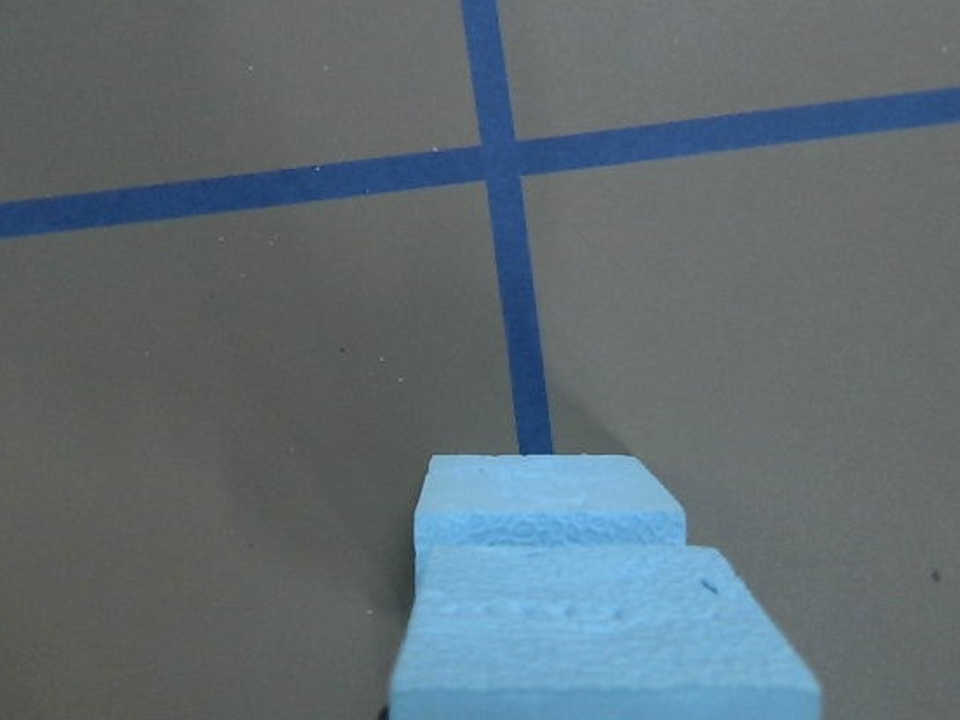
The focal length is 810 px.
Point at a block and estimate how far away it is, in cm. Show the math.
Position in the image: (601, 631)
Edge pixels: (408, 632), (779, 632)
Apparent size = 779 - 408 = 371 px
Real size ≈ 5.4 cm
Depth = focal length · real size / apparent size = 810 · 5.4 / 371 = 11.8 cm
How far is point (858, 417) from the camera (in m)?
0.235
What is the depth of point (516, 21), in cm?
22.8
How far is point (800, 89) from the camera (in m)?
0.230
